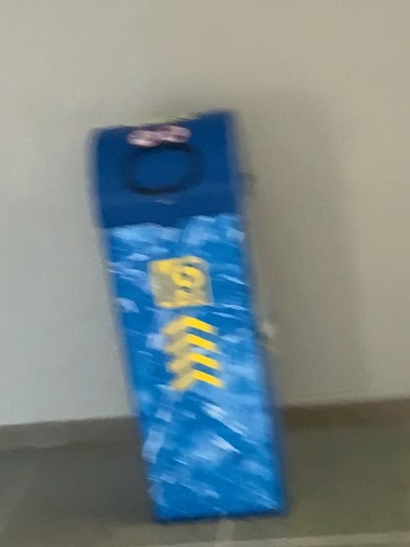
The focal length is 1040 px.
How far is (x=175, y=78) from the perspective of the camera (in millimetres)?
3122

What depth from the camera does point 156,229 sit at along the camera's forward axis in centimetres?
269

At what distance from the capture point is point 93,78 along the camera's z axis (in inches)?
124

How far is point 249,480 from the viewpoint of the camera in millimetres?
2880

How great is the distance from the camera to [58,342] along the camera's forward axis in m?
3.44

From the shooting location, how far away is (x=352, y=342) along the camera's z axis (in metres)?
3.31

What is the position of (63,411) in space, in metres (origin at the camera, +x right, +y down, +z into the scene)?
(-0.47, 0.46, 3.52)

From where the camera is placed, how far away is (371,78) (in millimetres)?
3045

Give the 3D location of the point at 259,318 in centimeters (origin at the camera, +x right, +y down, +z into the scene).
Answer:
(17, 14, 333)

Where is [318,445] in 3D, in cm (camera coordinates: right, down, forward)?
(34, 52, 324)

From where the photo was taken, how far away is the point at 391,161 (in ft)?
10.2

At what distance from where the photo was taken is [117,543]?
2869mm
